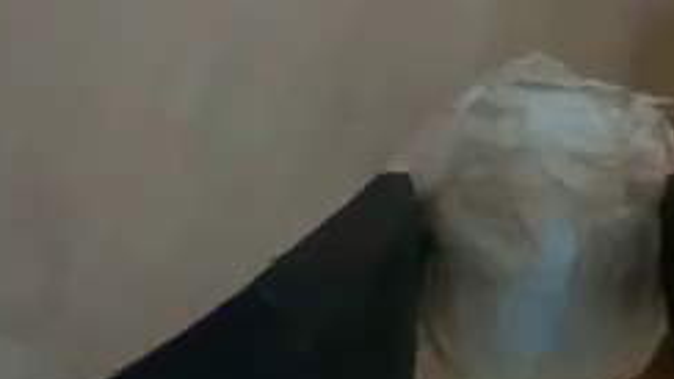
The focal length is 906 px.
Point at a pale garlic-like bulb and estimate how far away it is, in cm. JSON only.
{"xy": [531, 234], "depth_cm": 9.9}
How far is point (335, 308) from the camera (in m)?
0.071
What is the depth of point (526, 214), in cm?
9.9
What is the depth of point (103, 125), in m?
0.124
